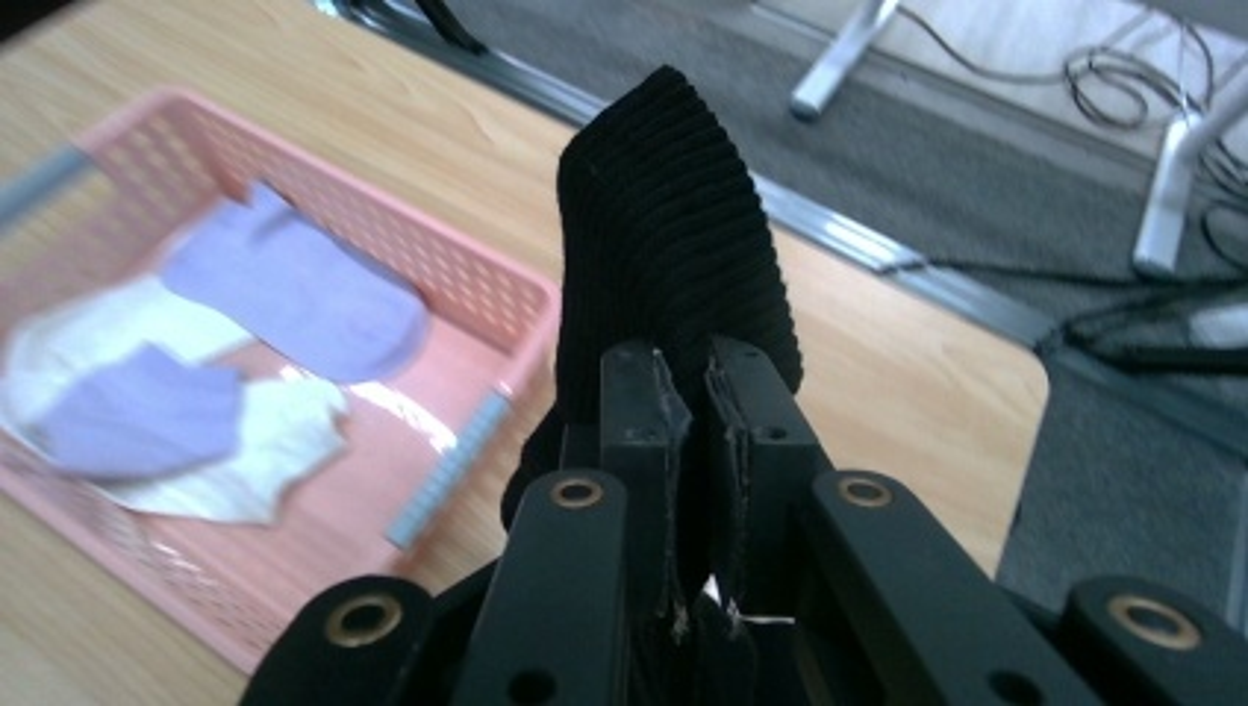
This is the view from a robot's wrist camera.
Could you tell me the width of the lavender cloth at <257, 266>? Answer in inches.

3.1 inches.

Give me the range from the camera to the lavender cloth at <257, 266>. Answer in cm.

40.9 centimeters.

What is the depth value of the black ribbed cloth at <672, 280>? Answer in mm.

97 millimeters.

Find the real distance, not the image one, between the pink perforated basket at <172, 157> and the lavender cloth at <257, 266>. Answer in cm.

8.4 centimeters.

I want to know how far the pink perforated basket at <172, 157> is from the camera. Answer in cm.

40.0 centimeters.

